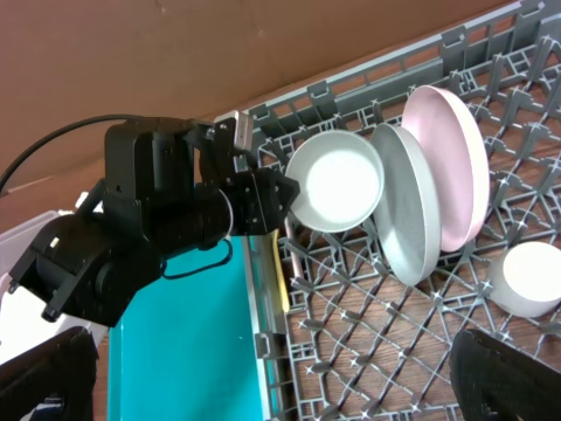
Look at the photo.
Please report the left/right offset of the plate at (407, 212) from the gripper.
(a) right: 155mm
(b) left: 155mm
a
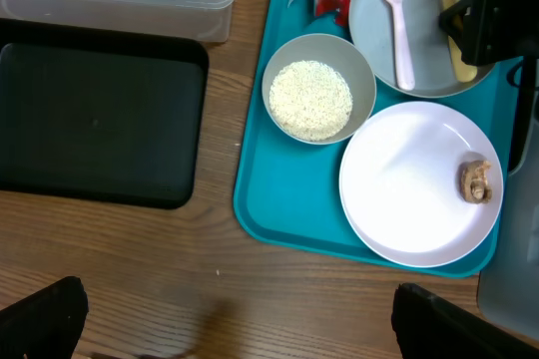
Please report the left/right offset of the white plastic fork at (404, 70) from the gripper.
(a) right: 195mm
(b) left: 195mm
a
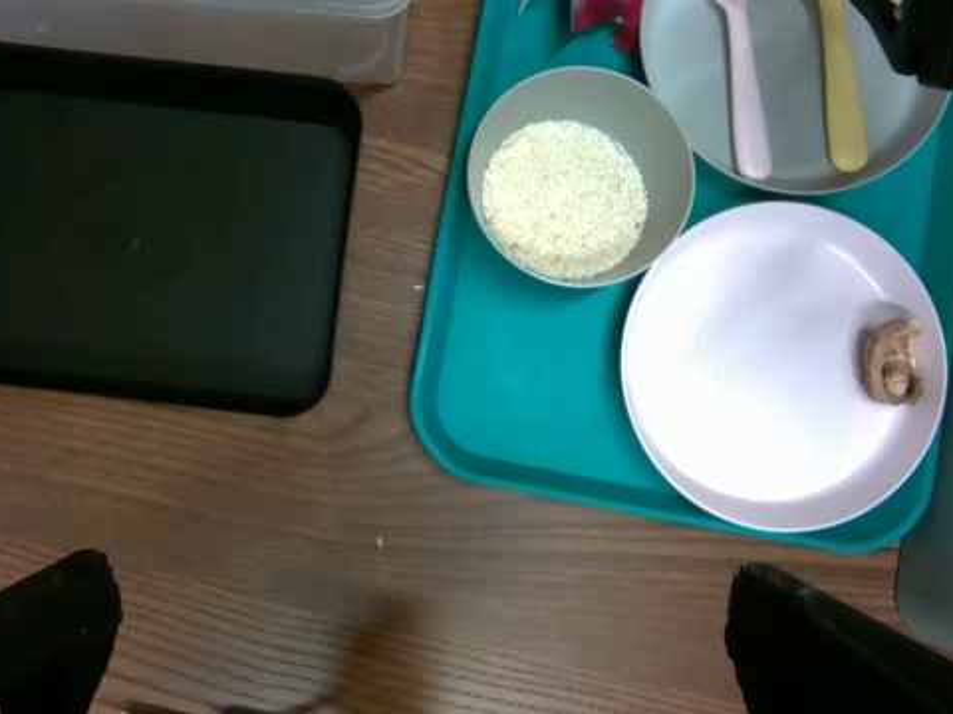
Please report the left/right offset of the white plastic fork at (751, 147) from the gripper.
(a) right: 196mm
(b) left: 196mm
a
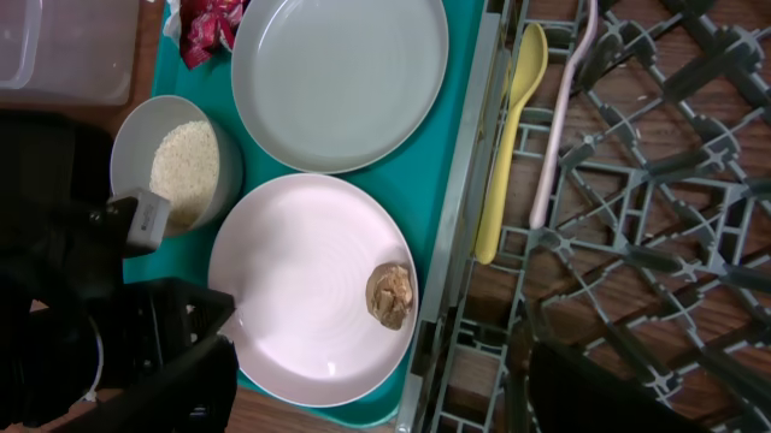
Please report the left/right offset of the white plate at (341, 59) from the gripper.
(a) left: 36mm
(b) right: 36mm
a
